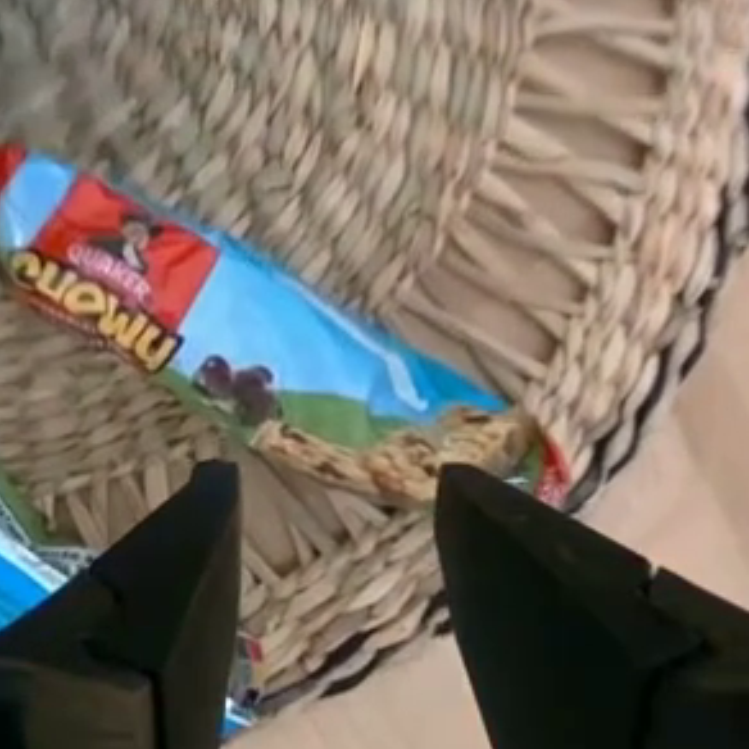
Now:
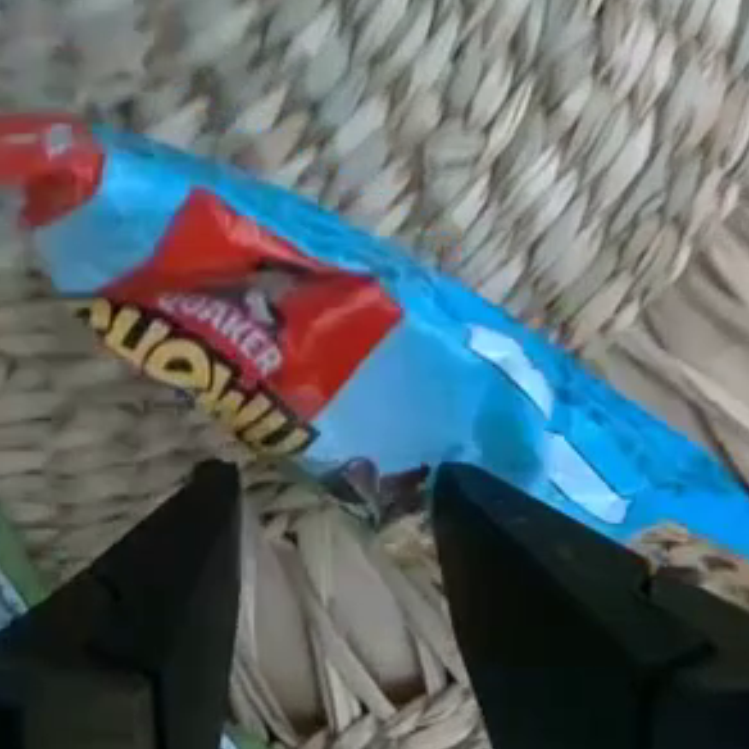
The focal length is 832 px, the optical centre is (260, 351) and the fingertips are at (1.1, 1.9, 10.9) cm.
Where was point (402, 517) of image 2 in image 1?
[266, 421]
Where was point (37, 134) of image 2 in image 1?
out of view
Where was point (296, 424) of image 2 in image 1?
[166, 334]
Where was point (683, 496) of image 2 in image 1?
[459, 398]
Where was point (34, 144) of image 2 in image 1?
out of view
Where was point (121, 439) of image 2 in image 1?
[69, 393]
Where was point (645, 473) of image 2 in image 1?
[433, 384]
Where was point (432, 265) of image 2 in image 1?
[267, 257]
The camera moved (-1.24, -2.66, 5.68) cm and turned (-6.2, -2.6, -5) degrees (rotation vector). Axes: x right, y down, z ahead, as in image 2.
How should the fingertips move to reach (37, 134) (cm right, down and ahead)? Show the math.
Match in image 1: out of view, so can't triangulate
Depth by eye ≈ 9.8 cm
Right of the camera = (x − centre x) × depth / focal length = (37 − 260) × 9.8 / 832 = -2.6 cm
Down from the camera = (y − centre y) × depth / focal length = (134 − 351) × 9.8 / 832 = -2.6 cm
From the fingertips = (right, down, depth) − fingertips = (-2.6, -2.6, 9.8) − (1.1, 1.9, 10.9) = (-3.7, -4.5, -1.1) cm
Between the fingers? no
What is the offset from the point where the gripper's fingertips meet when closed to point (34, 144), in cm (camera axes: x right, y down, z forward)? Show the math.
Match in image 1: out of view, so can't triangulate
Depth by eye ≈ 9.7 cm
Right of the camera = (x − centre x) × depth / focal length = (34 − 260) × 9.7 / 832 = -2.6 cm
Down from the camera = (y − centre y) × depth / focal length = (144 − 351) × 9.7 / 832 = -2.4 cm
From the fingertips = (right, down, depth) − fingertips = (-2.6, -2.4, 9.7) − (1.1, 1.9, 10.9) = (-3.7, -4.3, -1.2) cm
Between the fingers? no
